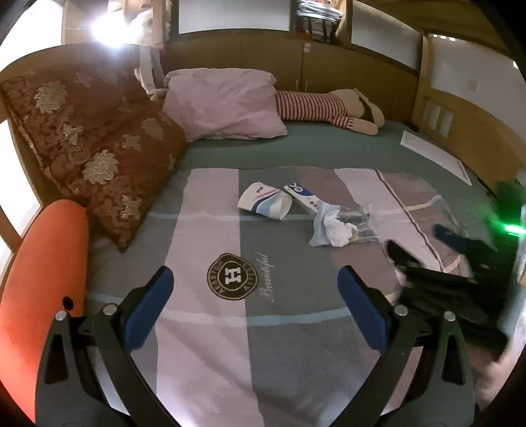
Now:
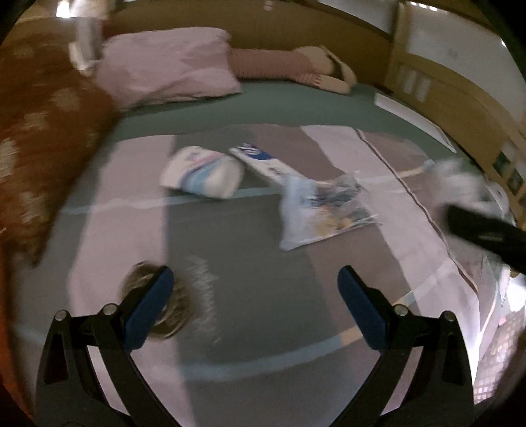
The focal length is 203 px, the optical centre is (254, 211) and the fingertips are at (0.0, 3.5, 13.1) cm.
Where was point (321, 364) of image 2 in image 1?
[341, 323]
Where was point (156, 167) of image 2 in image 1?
[231, 193]
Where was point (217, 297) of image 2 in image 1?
[272, 277]
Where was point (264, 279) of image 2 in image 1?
[302, 269]
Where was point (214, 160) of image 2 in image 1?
[274, 194]
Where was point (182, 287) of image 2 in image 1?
[252, 270]
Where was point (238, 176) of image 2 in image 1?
[289, 206]
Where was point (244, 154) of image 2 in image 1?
[294, 191]
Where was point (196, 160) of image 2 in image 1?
[263, 193]
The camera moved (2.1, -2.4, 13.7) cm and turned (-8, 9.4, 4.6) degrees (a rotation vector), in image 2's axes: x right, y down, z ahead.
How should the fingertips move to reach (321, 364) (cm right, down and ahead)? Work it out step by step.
In image 1: (341, 323)
Lens distortion: too large to triangulate
Depth by eye ≈ 13.7 cm
Right of the camera ≈ 6.0 cm
Down from the camera ≈ 13.8 cm
Offset = (right, down, depth) - fingertips = (6.0, 13.8, 13.7) - (0.0, 3.5, 13.1) = (6.0, 10.3, 0.6) cm
Between the fingers? no
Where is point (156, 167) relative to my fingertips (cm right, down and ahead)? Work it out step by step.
In image 1: (231, 193)
Lens distortion: too large to triangulate
Depth by eye ≈ 29.1 cm
Right of the camera ≈ -15.7 cm
Down from the camera ≈ -7.1 cm
Offset = (right, down, depth) - fingertips = (-15.7, -7.1, 29.1) - (0.0, 3.5, 13.1) = (-15.7, -10.6, 16.0) cm
Between the fingers? no
